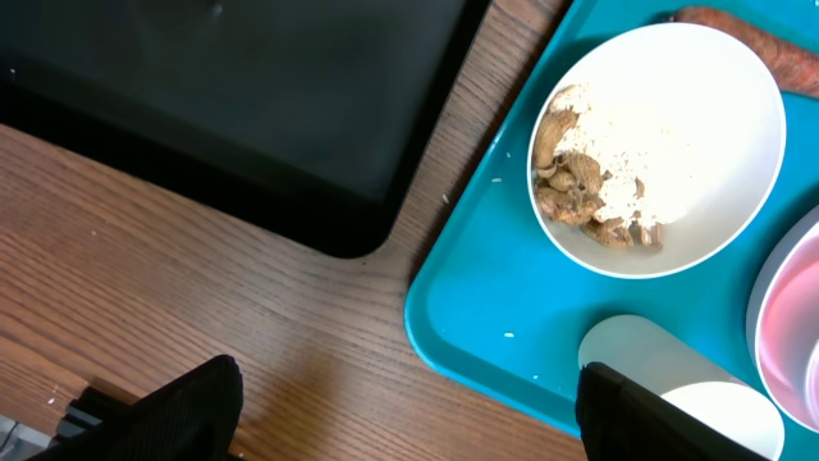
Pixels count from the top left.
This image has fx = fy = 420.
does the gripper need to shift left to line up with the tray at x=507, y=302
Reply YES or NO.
NO

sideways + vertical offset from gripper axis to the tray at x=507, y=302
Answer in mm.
right 63 mm and down 87 mm

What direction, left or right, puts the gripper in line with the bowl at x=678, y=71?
right

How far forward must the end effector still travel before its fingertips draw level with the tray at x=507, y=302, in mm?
about 150 mm

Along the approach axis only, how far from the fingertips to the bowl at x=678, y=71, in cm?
about 14.3 cm

